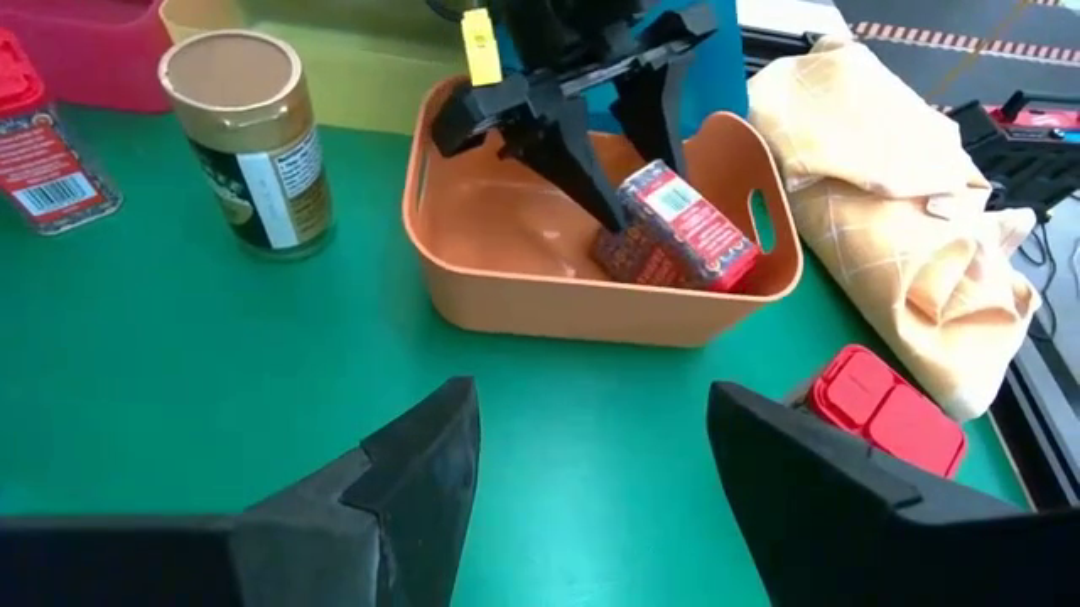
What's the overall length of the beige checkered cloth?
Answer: 10.8 inches.
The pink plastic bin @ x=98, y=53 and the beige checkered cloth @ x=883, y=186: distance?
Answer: 19.8 inches.
